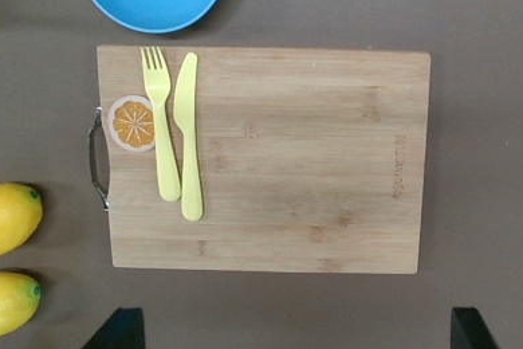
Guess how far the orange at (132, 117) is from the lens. Roughly 0.519 m from the viewpoint.
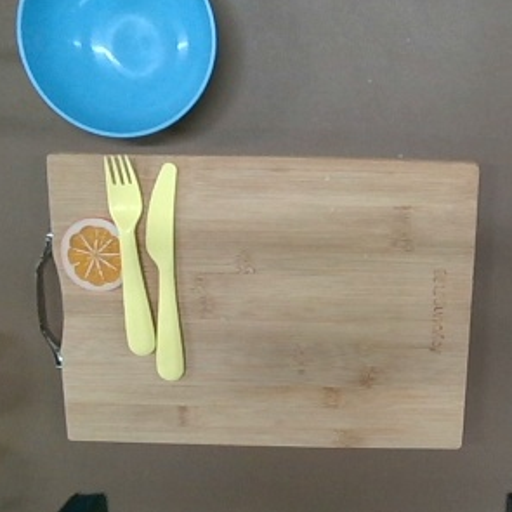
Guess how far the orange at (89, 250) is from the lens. Roughly 0.520 m from the viewpoint.
